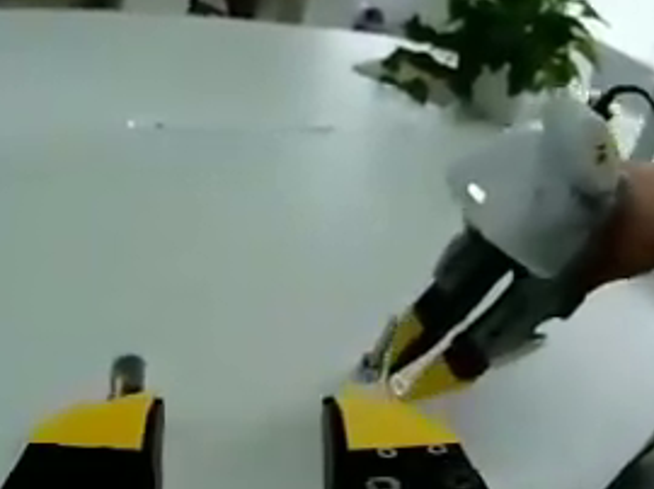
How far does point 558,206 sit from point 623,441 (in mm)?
311

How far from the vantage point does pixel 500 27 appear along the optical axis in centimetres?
88.4

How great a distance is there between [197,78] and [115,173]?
35.2 centimetres

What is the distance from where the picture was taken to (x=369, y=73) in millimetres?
1048

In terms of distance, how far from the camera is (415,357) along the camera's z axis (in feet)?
1.086

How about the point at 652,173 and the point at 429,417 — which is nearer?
the point at 652,173

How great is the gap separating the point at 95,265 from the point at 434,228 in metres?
0.372

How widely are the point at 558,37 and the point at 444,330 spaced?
82.2 cm

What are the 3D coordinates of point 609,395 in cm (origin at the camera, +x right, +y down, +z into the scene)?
(27.3, 15.0, 42.3)

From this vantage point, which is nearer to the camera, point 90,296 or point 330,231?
point 90,296

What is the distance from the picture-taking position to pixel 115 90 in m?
0.668

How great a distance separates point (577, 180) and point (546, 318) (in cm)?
9.9

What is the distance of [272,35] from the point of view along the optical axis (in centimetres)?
114.9

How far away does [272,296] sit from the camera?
0.420 metres

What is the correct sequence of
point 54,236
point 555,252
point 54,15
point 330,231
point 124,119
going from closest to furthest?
point 555,252 → point 54,236 → point 330,231 → point 124,119 → point 54,15

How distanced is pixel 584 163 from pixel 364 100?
0.752 metres

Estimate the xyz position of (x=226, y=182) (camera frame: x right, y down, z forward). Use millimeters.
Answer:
(-108, -66, 541)

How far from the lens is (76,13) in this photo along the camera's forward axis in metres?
0.950

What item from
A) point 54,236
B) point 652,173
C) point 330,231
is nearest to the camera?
point 652,173

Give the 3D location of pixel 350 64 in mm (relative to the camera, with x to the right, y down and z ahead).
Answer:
(59, -394, 1084)

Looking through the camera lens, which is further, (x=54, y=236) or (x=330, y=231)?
(x=330, y=231)

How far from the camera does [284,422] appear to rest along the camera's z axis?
0.324 meters

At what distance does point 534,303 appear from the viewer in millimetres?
260
